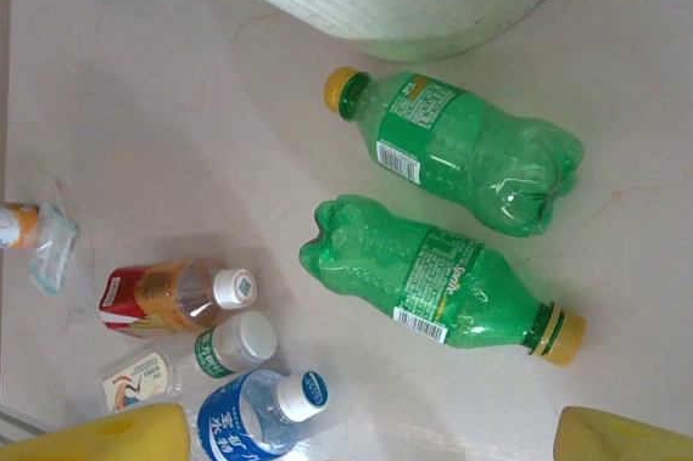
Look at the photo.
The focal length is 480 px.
Operator: Does the red-labelled bottle seen at 161,294 sit on the left-hand side of the gripper in this picture? Reply YES or NO.
Robot: YES.
Operator: Report the distance the red-labelled bottle seen at 161,294 lies ahead of the fingertips along the gripper's heading. [cm] Roughly is fine. Digits only.
Robot: 24
